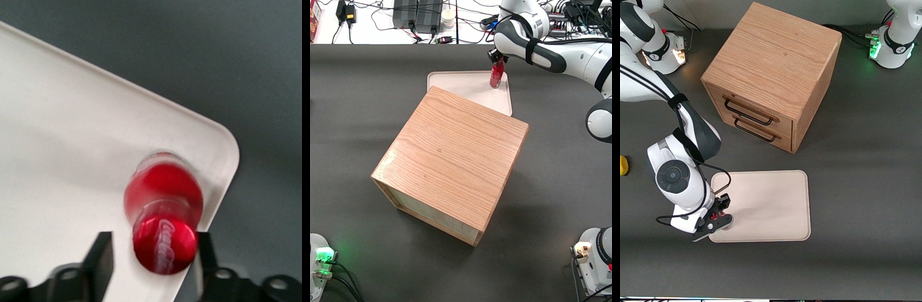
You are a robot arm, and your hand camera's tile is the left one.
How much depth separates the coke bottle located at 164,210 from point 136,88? ~165 mm.
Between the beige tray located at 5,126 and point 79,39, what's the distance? ~111 mm.
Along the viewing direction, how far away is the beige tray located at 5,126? ~308 mm.
